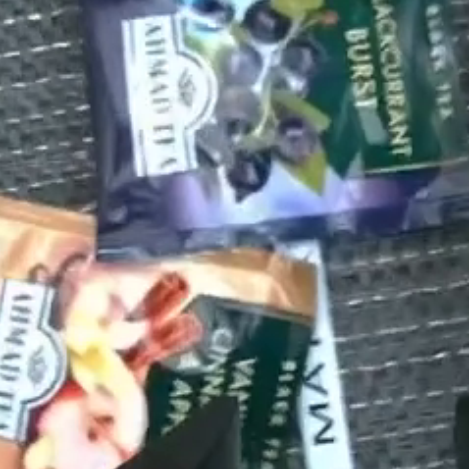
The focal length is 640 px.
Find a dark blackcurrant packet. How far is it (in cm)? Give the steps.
Position in the image: (285, 103)
Edge pixels: (92, 120), (457, 88)
Size in pixels = sqrt((457 - 92)^2 + (120 - 88)^2) = 366 px
True size: about 7.6 cm
Depth = focal length * true size / size in pixels = 640 * 7.6 / 366 = 13.3 cm
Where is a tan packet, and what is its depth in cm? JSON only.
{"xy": [120, 381], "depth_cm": 13.0}
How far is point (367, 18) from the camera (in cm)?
12.9
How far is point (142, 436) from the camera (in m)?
0.13
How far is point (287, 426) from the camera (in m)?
0.13
